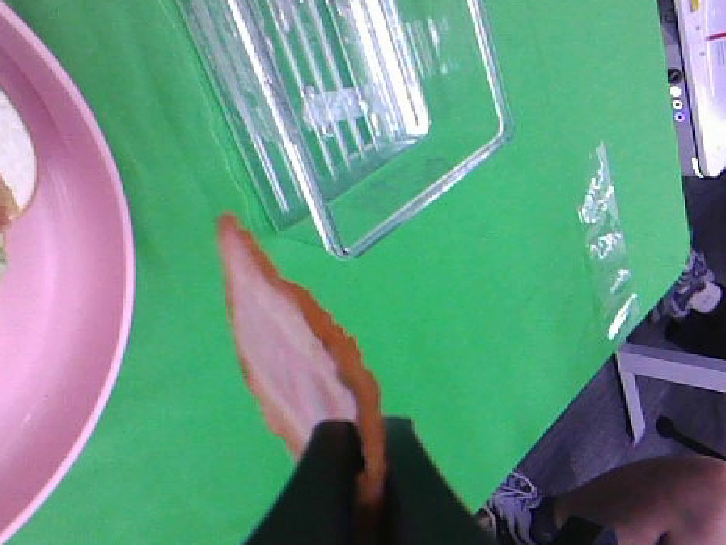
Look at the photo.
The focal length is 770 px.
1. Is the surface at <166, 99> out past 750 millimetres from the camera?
No
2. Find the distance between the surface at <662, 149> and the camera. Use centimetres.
Close to 60 centimetres.
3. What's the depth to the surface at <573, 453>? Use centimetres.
175 centimetres.
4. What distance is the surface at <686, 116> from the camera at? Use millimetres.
1484 millimetres.
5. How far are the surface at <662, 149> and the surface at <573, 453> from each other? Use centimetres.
Roughly 128 centimetres in a straight line.
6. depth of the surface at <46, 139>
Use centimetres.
About 26 centimetres from the camera.
